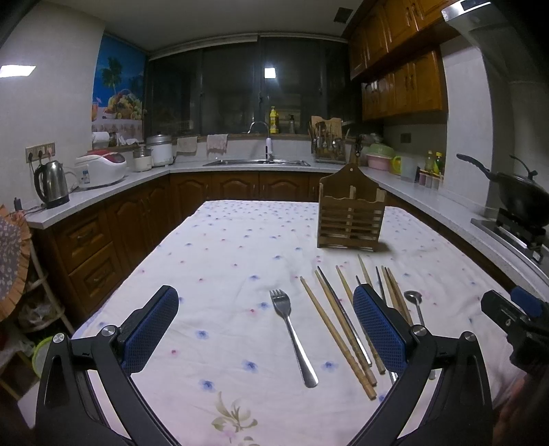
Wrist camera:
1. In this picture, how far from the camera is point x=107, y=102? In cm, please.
About 129.7 centimeters.
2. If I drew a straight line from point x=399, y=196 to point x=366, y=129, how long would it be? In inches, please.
About 56.8 inches.
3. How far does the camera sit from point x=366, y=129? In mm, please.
About 1875 millimeters.
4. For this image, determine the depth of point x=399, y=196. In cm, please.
About 82.2 centimeters.
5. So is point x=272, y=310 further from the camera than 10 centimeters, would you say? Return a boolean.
True
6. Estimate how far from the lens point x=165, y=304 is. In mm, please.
About 89 millimeters.
